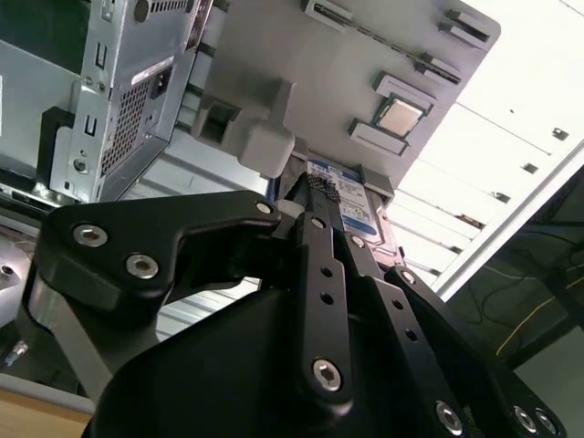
**Question:** From the camera, how far is the point at 521,358? Round it.
**Answer:** 173 centimeters or so.

**Question:** Does the camera see the point at 516,29 at a greater distance than the point at 50,318?
**Answer:** yes

**Question:** is the point at 537,252 closer than 80 centimeters to the camera
**Answer:** no

**Question:** depth of the point at 510,139
Round it.
**Answer:** Roughly 36 centimeters.

**Question:** please estimate depth for the point at 479,31
Round it.
**Answer:** That's 28 centimeters.

